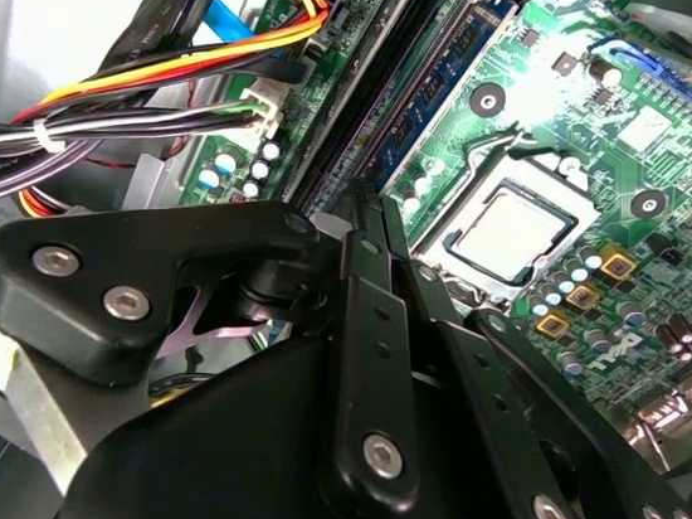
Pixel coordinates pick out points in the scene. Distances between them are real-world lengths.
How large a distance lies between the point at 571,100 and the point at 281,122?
3.93 inches

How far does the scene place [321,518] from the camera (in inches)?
2.45

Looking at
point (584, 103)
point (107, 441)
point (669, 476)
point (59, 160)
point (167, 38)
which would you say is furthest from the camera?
point (669, 476)

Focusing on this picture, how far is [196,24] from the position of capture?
0.398 ft

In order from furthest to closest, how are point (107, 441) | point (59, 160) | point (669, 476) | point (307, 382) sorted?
point (669, 476) > point (59, 160) > point (307, 382) > point (107, 441)

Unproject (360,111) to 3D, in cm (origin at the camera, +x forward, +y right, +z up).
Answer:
(17.3, 0.5, 5.2)

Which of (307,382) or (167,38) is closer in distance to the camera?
(307,382)

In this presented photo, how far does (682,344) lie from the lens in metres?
0.21

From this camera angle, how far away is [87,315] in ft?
0.23

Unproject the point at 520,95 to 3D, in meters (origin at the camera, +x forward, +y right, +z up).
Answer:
(0.169, 0.059, 0.056)

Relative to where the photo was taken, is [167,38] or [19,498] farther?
[19,498]

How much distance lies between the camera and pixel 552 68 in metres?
0.16

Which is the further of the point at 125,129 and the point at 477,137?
the point at 477,137

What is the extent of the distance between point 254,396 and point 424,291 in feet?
0.21

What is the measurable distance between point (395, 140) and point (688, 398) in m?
0.19

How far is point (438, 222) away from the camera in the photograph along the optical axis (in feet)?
0.64

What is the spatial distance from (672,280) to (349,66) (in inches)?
6.21

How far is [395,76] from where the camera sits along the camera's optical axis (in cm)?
16.4

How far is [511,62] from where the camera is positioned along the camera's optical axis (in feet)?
0.54

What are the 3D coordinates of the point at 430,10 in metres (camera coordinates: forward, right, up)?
(0.151, 0.026, 0.076)

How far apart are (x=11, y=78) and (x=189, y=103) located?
85 millimetres

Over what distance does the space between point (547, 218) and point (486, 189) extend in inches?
1.06

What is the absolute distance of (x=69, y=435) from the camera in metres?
0.07
